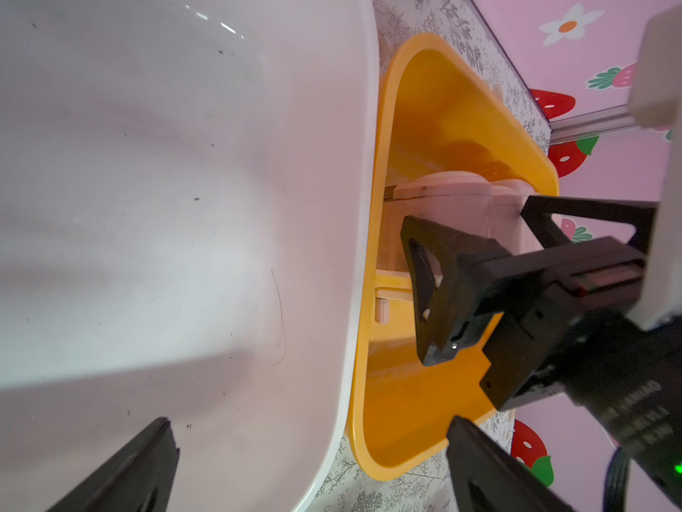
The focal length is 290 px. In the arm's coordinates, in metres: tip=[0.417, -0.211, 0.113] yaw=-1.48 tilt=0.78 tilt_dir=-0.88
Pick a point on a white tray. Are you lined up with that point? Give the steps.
White tray: pixel (137, 178)
Spot straight below the gripper: (213, 349)
Error right in the image ≈ -0.035 m
Error up in the image ≈ 0.087 m
Image right, in the arm's axes = (cos(yaw), sin(yaw)) = (cos(-1.48), sin(-1.48)) = (0.091, -0.996)
Image up, in the arm's axes = (-sin(yaw), cos(yaw)) = (0.996, 0.091)
Move = error right * image right + error up * image up = -0.035 * (0.091, -0.996) + 0.087 * (0.996, 0.091) = (0.083, 0.043) m
Target = tip + move = (0.417, -0.211) + (0.083, 0.043) = (0.500, -0.168) m
Distance to move = sqrt(0.083^2 + 0.043^2) = 0.093 m
Lined up (within 0.02 m)? 0.093 >= 0.02, so no
